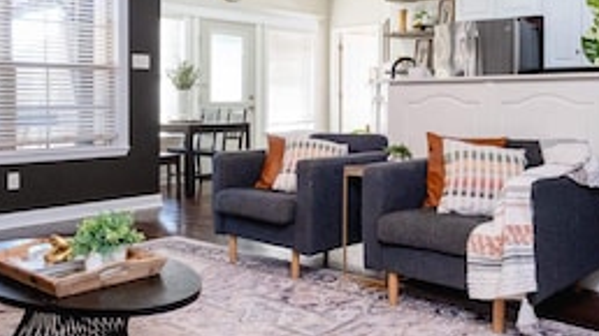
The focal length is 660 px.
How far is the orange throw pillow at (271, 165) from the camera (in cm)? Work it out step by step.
Endpoints: (278, 135), (265, 190)
Physical size ≈ 34.7 cm
Size in pixels = sqrt((278 - 265)^2 + (190 - 135)^2) = 57 px
Distance = focal length * physical size / size in pixels = 660 * 34.7 / 57 = 401.8 cm
